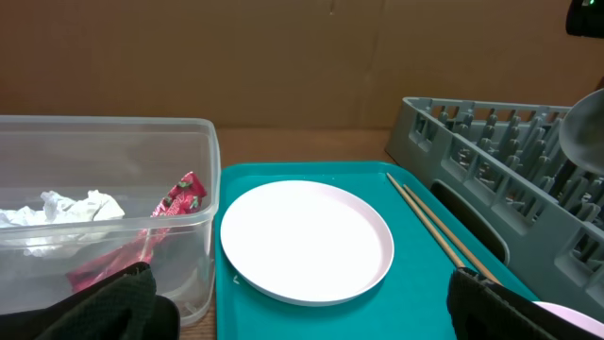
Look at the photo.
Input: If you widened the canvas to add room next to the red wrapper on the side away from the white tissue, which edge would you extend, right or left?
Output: right
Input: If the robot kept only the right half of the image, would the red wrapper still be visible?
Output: no
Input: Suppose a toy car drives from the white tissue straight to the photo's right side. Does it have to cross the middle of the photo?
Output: yes
